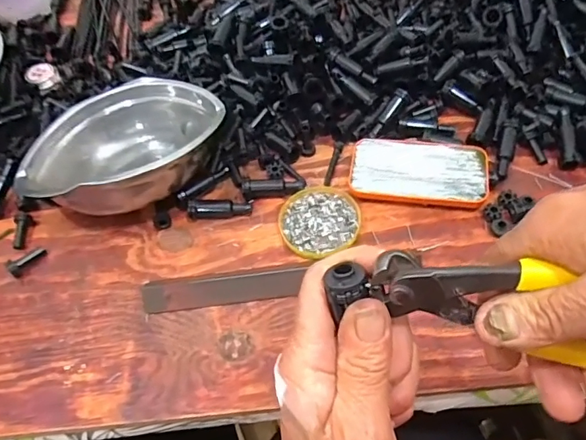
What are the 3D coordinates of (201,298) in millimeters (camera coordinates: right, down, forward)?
(-88, 76, 466)

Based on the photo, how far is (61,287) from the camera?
494 millimetres

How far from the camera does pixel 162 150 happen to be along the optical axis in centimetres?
54.0

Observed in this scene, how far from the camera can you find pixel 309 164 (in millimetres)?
556

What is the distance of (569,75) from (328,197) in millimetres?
346

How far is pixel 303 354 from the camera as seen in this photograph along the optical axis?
0.22 meters

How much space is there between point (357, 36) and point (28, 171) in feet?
1.45

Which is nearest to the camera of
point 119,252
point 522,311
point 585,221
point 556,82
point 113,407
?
point 585,221

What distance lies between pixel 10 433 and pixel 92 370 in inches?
2.99

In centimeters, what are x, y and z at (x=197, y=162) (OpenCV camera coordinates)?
(-10.5, -6.4, 53.5)

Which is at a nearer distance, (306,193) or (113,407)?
(113,407)

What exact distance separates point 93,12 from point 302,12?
34.8cm

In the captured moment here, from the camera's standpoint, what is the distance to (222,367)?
431 millimetres

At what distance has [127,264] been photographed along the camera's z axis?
502 mm

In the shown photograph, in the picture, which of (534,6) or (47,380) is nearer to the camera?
(47,380)

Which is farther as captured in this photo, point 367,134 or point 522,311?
point 367,134

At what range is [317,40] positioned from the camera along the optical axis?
2.053ft

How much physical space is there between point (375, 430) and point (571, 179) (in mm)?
431

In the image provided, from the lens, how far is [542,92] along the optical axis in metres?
0.55

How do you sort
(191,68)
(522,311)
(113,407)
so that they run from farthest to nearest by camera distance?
(191,68), (113,407), (522,311)

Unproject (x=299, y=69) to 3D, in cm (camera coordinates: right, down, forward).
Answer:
(0.8, -18.8, 59.5)

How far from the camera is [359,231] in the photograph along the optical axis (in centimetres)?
48.9

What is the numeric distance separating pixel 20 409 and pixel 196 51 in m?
0.47
